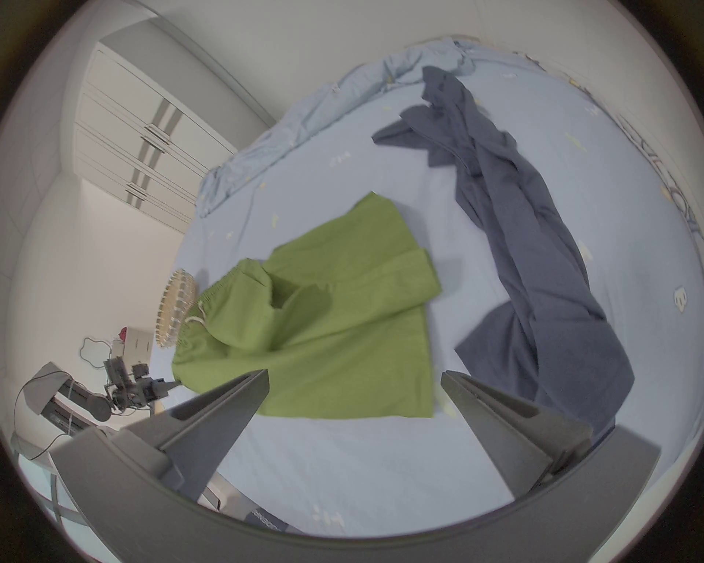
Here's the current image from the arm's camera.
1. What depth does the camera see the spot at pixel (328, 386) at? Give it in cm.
Looks like 21.0 cm.
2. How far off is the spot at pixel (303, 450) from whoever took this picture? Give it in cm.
It's roughly 19.3 cm from the lens.
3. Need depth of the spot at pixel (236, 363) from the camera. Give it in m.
Estimated at 0.247 m.
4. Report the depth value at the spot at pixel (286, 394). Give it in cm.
Estimated at 22.7 cm.
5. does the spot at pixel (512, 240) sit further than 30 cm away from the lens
Nope.
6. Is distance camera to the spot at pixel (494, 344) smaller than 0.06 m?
Nope.
